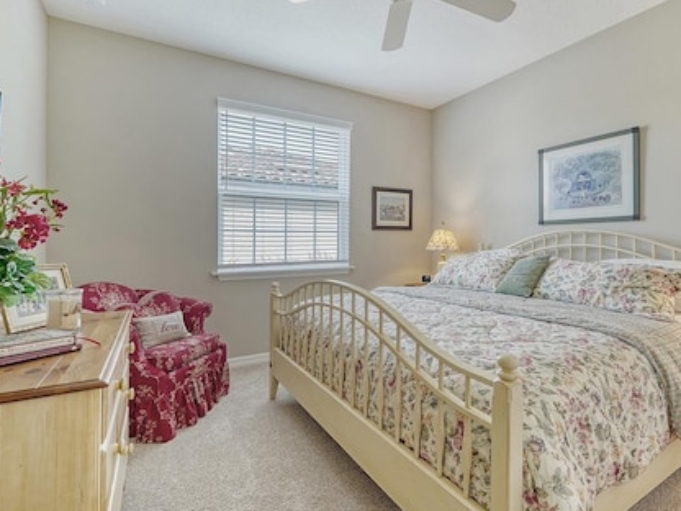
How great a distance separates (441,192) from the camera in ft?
15.3

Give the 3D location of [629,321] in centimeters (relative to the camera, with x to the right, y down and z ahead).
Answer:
(146, 33, 185)

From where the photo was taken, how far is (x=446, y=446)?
1.33m

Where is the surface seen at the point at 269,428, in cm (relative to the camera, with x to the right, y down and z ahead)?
(-42, 107, 259)

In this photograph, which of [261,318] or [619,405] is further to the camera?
[261,318]

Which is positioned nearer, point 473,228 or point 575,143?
point 575,143

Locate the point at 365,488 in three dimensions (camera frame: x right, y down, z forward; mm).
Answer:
(137, 1108, 1938)

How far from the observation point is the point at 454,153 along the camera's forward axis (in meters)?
4.45

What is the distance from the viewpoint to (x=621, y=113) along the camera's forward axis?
2.77 metres

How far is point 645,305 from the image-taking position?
1973mm

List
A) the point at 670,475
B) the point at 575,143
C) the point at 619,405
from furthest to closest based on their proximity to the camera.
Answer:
the point at 575,143 → the point at 670,475 → the point at 619,405

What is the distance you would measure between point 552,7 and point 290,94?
7.87 ft

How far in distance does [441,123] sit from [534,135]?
140 cm

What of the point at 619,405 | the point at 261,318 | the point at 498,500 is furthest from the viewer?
the point at 261,318

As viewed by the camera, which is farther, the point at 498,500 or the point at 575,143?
the point at 575,143

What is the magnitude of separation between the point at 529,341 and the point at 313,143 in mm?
3110

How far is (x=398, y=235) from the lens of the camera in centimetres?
461

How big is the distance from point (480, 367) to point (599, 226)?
2.29 metres

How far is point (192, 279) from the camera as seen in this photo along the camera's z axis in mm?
3655

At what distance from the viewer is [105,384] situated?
3.48ft

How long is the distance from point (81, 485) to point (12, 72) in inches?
88.7

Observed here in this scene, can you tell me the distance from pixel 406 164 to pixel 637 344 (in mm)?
3414

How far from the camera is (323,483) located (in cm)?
200
